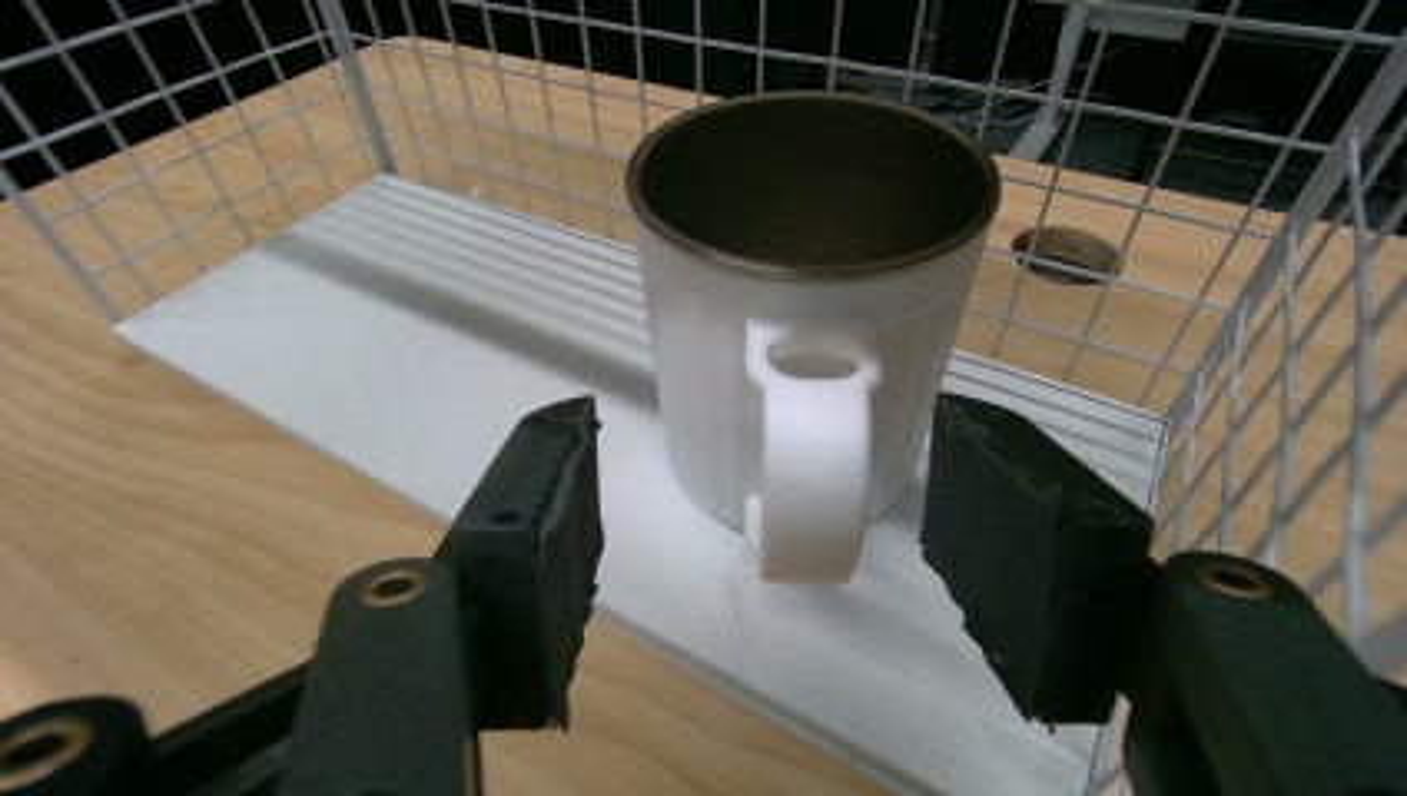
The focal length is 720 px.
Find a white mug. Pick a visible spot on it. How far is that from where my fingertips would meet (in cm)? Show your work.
Where the fingertips would meet: at (759, 439), depth ≈ 11.2 cm
White mug: at (814, 194), depth ≈ 21.4 cm
Ahead = object depth - fingertip depth = 21.4 - 11.2 = 10.2 cm
Right of the fingertips ≈ 2.5 cm
Down from the fingertips ≈ -6.7 cm
Straight-line distance = √(ahead² + right² + down²) = √(10.2² + 2.5² + (-6.7)²) = 12.5 cm
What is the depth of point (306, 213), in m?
0.39
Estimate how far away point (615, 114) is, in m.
0.47
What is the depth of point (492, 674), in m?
0.07
